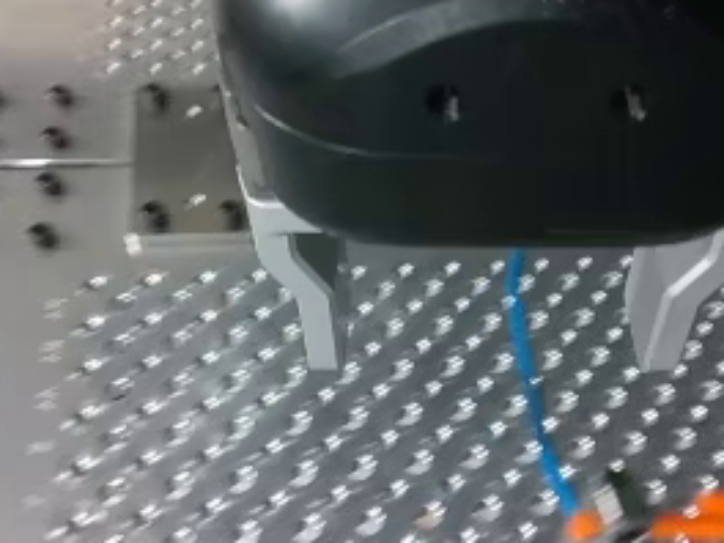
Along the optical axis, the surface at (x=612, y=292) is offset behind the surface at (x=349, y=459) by 6.1 cm.
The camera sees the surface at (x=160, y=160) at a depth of 37.2 cm.
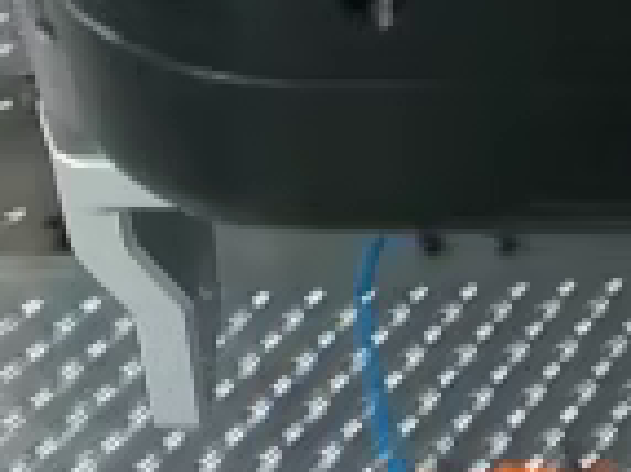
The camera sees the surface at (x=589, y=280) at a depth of 51.4 cm.
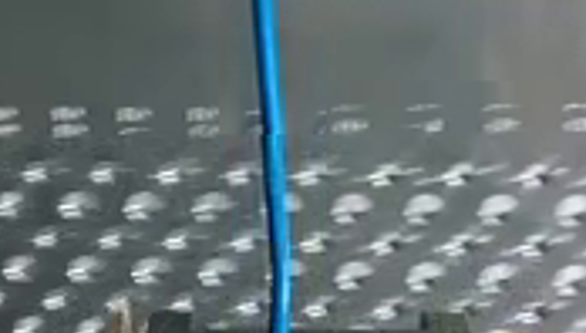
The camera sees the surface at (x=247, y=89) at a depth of 27.6 cm.
